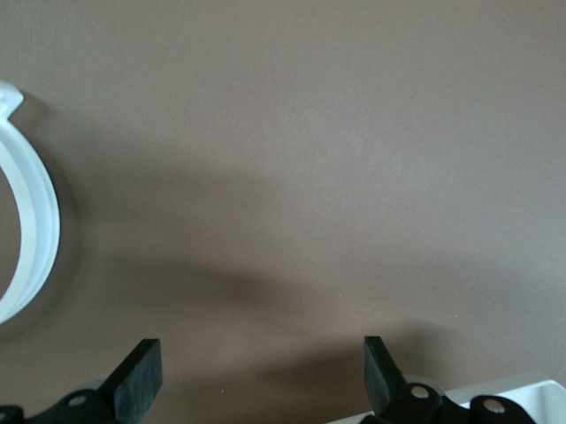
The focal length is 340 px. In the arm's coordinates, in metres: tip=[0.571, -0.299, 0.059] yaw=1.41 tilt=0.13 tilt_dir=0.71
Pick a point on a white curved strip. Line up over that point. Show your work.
White curved strip: pixel (24, 170)
Where the gripper would land: (260, 291)
Error right in the image ≈ -0.126 m
Error up in the image ≈ 0.085 m
Image right, in the arm's axes = (cos(yaw), sin(yaw)) = (cos(1.41), sin(1.41)) = (0.160, 0.987)
Image up, in the arm's axes = (-sin(yaw), cos(yaw)) = (-0.987, 0.160)
Move = error right × image right + error up × image up = -0.126 × (0.160, 0.987) + 0.085 × (-0.987, 0.160) = (-0.104, -0.111) m
Goal = tip + move = (0.571, -0.299) + (-0.104, -0.111) = (0.467, -0.410) m
Length of the move = √((-0.104)² + (-0.111)²) = 0.152 m
Lined up already (within 0.02 m)? 0.152 ≥ 0.02, so no
